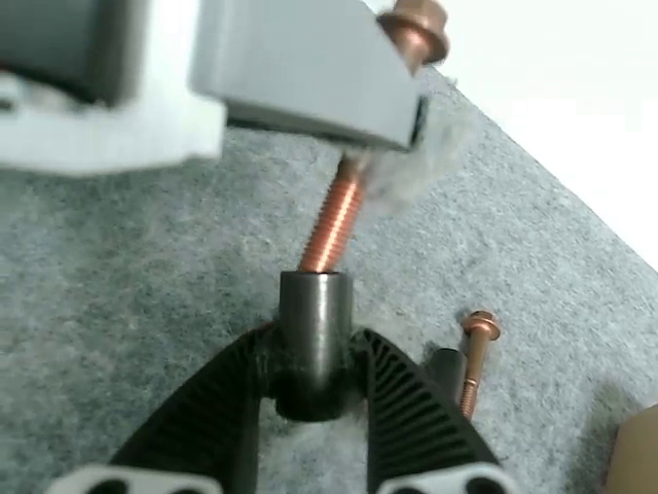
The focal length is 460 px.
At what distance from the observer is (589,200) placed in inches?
16.50

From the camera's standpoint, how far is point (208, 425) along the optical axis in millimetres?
87

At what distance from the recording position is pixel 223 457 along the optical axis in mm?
81

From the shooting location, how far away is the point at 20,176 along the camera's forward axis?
7.94 inches

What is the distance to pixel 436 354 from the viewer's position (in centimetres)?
23.2

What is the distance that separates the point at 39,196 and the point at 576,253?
355mm

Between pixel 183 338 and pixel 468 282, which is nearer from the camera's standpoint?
pixel 183 338

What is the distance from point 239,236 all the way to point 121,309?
0.218 feet

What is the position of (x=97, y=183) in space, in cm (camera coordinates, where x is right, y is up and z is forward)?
(-11.3, 3.0, 21.6)

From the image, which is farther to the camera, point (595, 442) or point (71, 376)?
point (595, 442)

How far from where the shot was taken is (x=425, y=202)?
32.0 centimetres

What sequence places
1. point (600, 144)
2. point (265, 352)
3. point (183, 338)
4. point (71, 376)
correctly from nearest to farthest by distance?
point (265, 352) → point (71, 376) → point (183, 338) → point (600, 144)

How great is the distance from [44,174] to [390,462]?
0.201 m

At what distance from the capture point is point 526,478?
220 millimetres

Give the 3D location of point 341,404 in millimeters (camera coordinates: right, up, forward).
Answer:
(0, -37, 108)

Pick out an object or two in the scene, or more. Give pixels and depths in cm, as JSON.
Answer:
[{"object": "black sleeve", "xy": [314, 327], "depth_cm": 10.5}]

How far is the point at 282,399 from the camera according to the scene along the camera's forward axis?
4.20 inches
